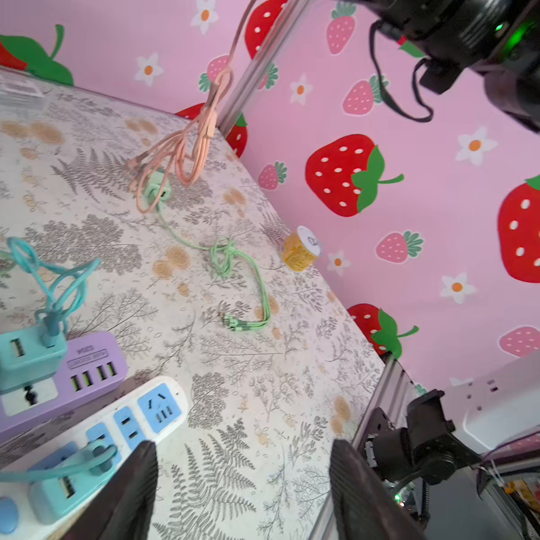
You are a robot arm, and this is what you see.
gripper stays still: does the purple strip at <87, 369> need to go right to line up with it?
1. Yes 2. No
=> 1.
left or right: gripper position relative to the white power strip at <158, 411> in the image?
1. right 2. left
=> 1.
